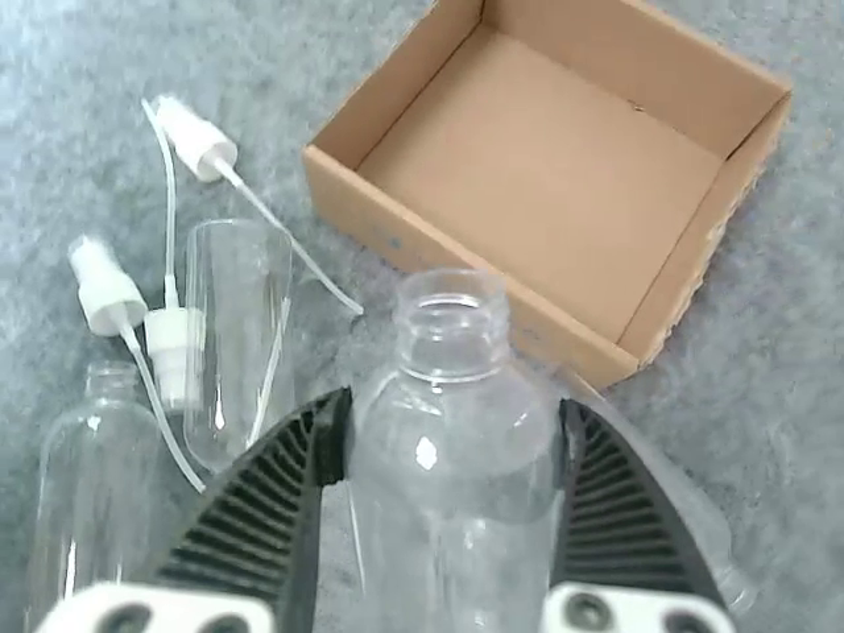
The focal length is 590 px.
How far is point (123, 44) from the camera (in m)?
0.334
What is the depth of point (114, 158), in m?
0.305
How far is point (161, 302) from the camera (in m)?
0.277
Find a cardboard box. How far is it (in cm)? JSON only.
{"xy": [569, 170], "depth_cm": 31.5}
